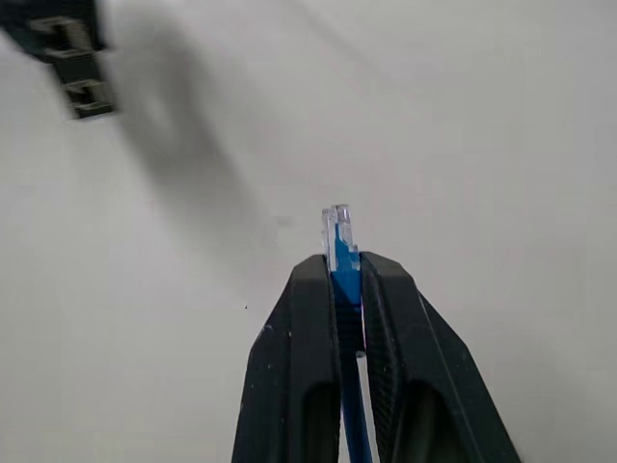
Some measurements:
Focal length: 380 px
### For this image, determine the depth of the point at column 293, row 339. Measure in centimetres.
I'd estimate 6.5 cm.

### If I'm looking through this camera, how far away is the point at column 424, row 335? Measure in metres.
Roughly 0.066 m.

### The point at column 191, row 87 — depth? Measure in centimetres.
23.2 cm, roughly.

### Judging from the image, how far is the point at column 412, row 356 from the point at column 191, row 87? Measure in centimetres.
About 21.9 cm apart.

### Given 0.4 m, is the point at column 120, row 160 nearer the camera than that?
yep

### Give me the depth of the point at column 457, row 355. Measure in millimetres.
The depth is 64 mm.

